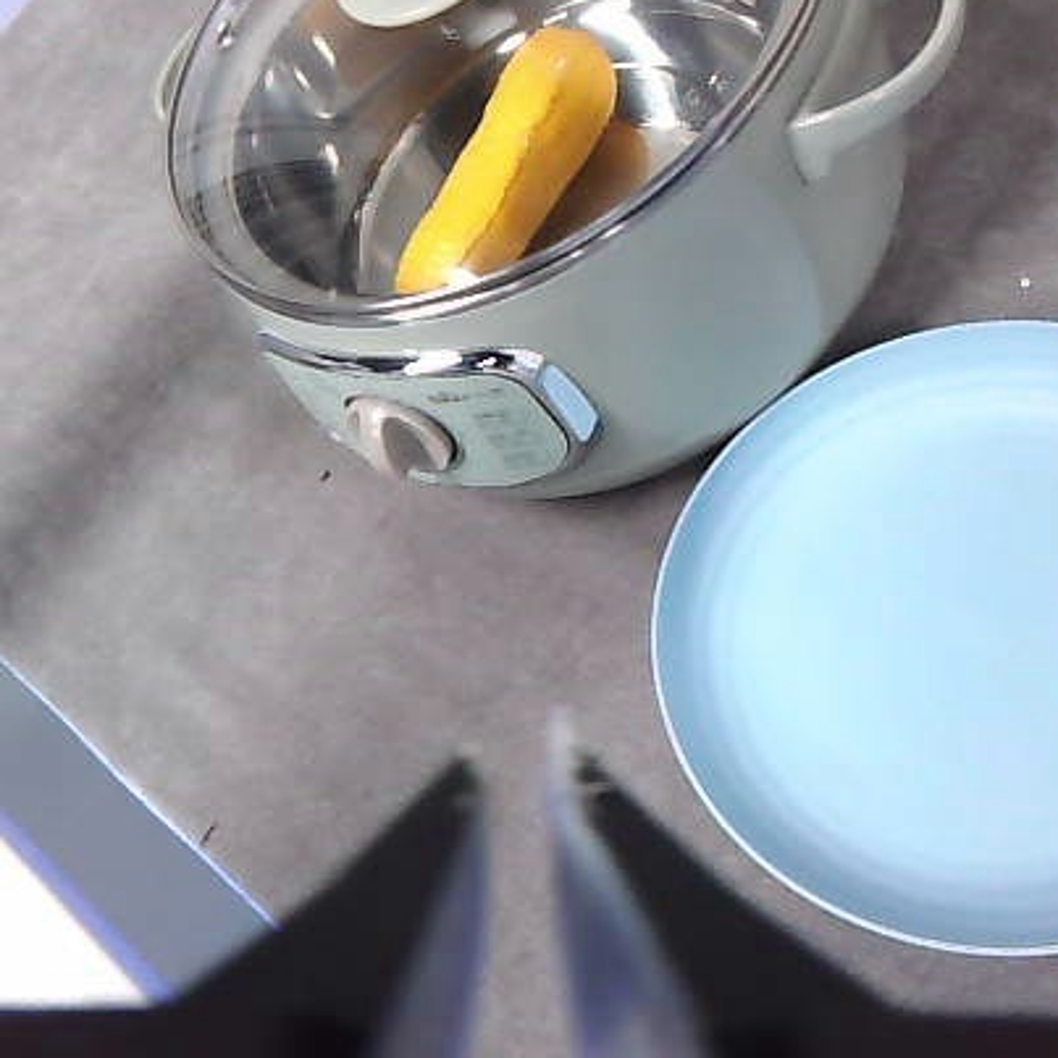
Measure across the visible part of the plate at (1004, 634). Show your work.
True size ≈ 19.9 cm
Edges: (997, 321), (997, 954)
Size in the image = 954 − 321 = 633 px
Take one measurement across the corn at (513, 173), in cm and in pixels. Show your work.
True size ≈ 4.0 cm
Edges: (466, 147), (559, 200)
Size in the image = √((559 − 466)² + (200 − 147)²) = 107 px
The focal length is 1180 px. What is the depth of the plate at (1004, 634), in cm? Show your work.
Depth = focal length × true size / size in the image = 1180 × 19.9 / 633 = 37.1 cm
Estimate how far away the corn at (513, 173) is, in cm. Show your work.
Depth = focal length × true size / size in the image = 1180 × 4.0 / 107 = 44.1 cm
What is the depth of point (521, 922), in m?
0.397
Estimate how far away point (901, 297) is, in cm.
43.9
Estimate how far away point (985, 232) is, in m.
0.436
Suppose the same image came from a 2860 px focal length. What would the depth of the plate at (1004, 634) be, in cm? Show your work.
Depth = focal length × true size / size in the image = 2860 × 19.9 / 633 = 89.9 cm
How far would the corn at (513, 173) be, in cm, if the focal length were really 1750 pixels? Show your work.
Depth = focal length × true size / size in the image = 1750 × 4.0 / 107 = 65.4 cm
